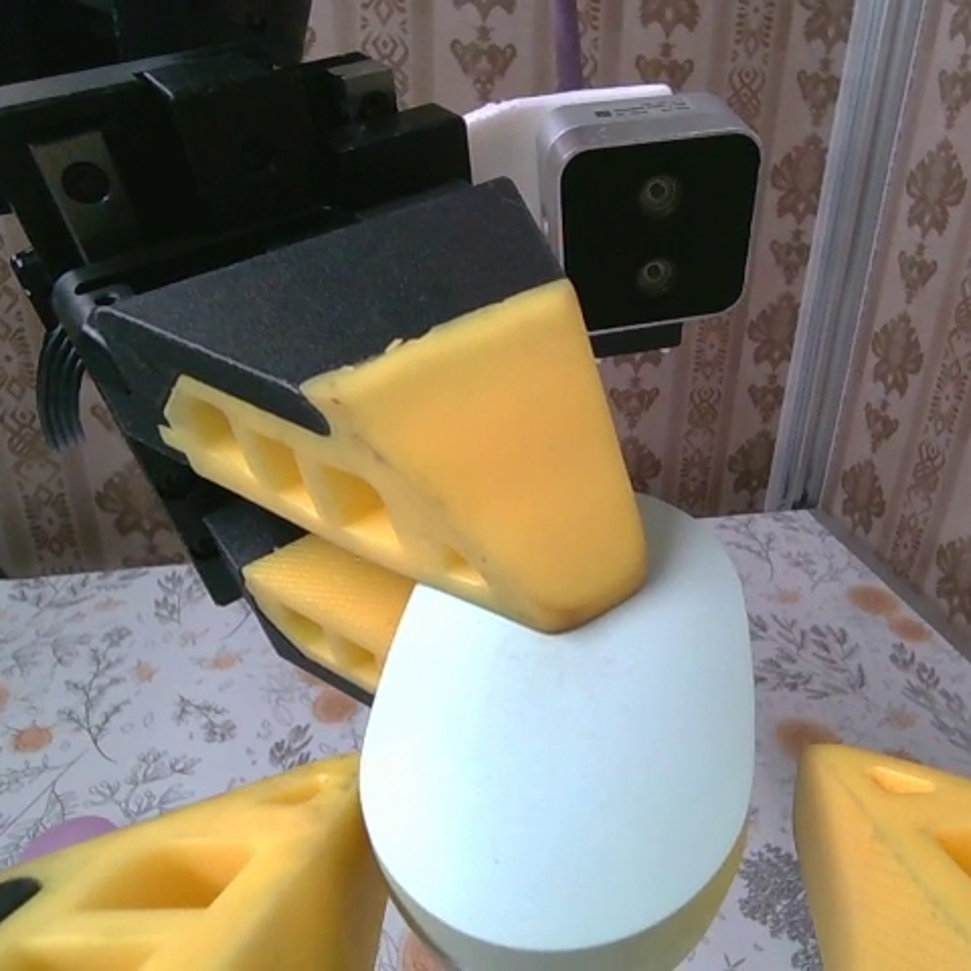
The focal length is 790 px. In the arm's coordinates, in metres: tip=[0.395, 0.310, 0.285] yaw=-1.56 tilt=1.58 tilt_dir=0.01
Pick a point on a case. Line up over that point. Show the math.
Case: at (563, 749)
Going straight down, the gripper lands at: (598, 785)
Gap right in the picture: about -0.005 m
Gap up in the picture: about -0.012 m (as if seen from straight overhead; perspective puts the point's pixel above the landing spot)
Picture right, in the arm's axes = (cos(yaw), sin(yaw)) = (cos(-1.56), sin(-1.56)) = (0.011, -1.000)
Picture up, in the arm's axes = (-sin(yaw), cos(yaw)) = (1.000, 0.011)
Move = gap right * picture right + gap up * picture up = -0.005 * (0.011, -1.000) + (-0.012) * (1.000, 0.011) = (-0.012, 0.005) m
New position = tip + move = (0.395, 0.310) + (-0.012, 0.005) = (0.383, 0.315) m
Length of the move = sqrt((-0.012)^2 + 0.005^2) = 0.013 m
Lined up before moving (within 0.02 m)? 0.013 < 0.02, so yes
